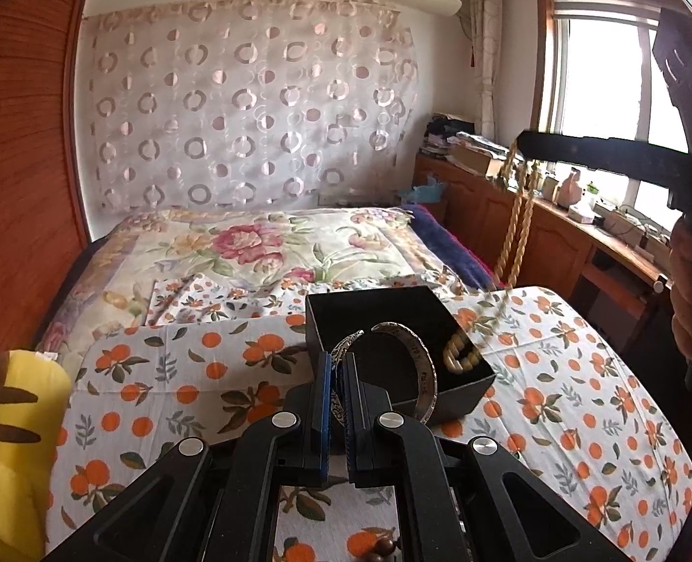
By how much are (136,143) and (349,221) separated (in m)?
1.51

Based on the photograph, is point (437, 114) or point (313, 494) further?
point (437, 114)

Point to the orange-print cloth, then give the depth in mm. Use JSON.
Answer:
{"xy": [167, 384], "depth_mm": 227}

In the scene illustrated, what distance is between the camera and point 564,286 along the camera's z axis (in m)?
1.15

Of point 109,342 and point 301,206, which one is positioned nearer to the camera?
point 109,342

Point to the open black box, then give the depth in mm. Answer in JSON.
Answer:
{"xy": [459, 389], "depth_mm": 195}

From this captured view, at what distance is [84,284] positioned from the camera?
62.7 cm

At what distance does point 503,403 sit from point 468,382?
59mm

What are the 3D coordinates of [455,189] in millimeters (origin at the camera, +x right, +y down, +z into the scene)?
(723, -600, 1816)

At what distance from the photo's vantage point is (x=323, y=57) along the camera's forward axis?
155.4 cm

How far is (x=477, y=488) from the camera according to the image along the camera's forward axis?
5.2 centimetres

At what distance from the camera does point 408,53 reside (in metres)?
1.66

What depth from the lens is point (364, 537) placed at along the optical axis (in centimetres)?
14.4

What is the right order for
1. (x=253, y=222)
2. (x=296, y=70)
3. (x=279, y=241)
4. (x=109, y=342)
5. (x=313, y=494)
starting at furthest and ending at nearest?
(x=296, y=70), (x=253, y=222), (x=279, y=241), (x=109, y=342), (x=313, y=494)

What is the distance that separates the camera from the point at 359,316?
0.958 ft

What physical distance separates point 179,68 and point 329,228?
4.794ft

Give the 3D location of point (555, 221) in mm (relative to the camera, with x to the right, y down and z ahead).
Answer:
(998, -286, 1156)

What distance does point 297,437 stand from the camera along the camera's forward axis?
0.244 feet

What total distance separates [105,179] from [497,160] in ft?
8.24
